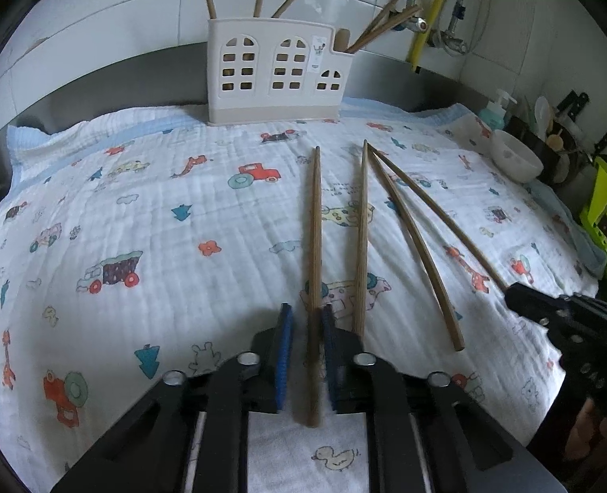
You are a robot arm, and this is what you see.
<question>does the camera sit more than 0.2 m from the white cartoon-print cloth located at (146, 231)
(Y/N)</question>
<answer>N</answer>
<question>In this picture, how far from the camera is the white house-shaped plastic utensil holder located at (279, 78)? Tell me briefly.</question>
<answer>I'd estimate 0.248 m.</answer>
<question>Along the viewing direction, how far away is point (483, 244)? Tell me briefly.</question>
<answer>That's 0.188 m.</answer>
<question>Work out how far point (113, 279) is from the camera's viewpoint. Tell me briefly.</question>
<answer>Maybe 0.123 m.</answer>
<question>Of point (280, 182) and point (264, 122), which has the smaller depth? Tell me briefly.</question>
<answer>Point (280, 182), it seems.</answer>
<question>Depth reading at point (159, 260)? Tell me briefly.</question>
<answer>Depth: 0.138 m.</answer>
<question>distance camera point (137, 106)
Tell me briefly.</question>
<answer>Looks like 0.264 m.</answer>
